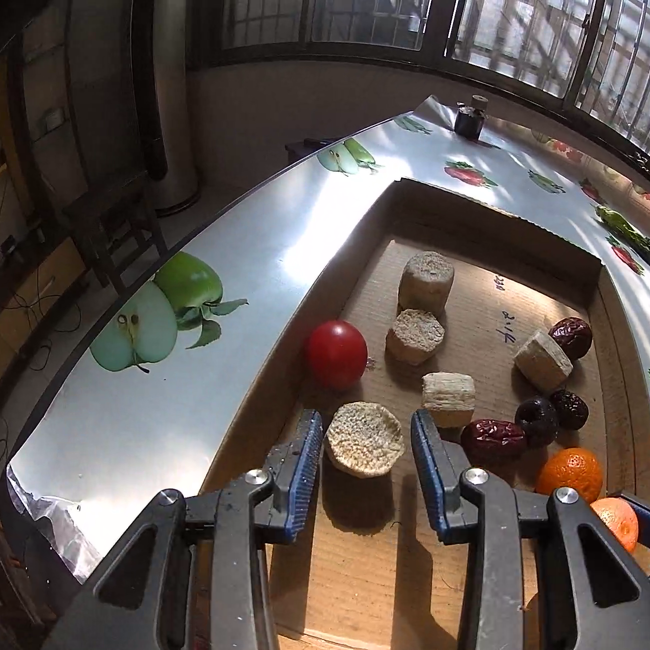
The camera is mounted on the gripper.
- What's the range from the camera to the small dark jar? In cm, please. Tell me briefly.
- 46.8 cm.
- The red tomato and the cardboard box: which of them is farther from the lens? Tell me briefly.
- the cardboard box
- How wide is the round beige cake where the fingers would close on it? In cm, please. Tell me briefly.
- The round beige cake: about 3.1 cm.
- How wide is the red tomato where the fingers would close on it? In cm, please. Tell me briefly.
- About 2.9 cm across.
